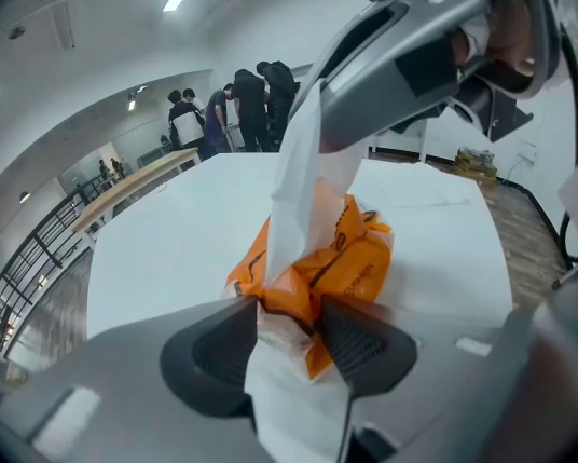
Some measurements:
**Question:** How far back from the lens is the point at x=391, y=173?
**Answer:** 26.8 cm

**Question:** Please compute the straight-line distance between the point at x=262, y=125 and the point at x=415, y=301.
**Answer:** 218.7 cm

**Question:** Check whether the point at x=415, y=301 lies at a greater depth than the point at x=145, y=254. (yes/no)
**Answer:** no

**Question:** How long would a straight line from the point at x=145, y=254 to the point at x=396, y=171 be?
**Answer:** 50.2 cm

